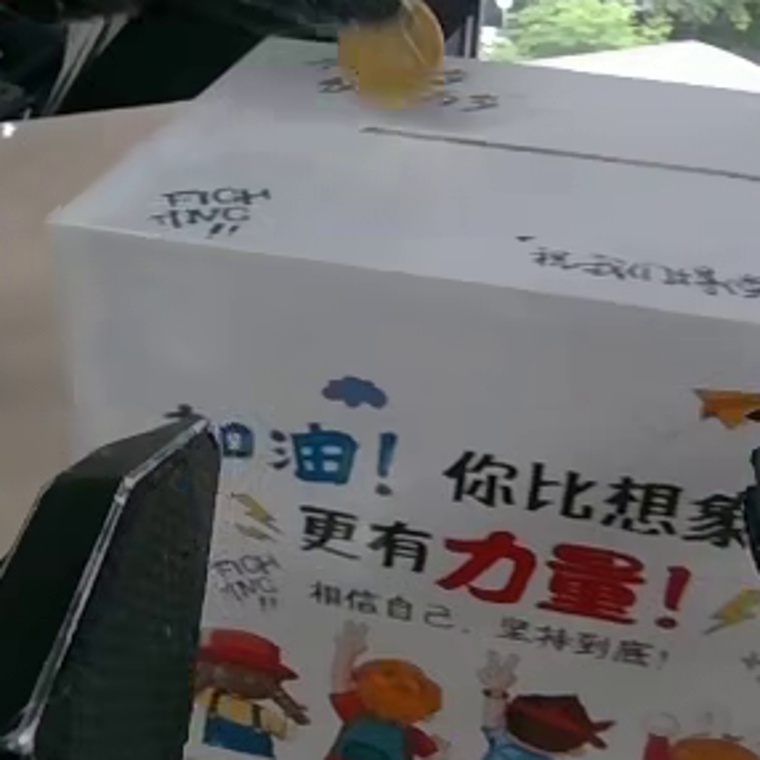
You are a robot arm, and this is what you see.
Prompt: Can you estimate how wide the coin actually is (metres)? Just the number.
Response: 0.024

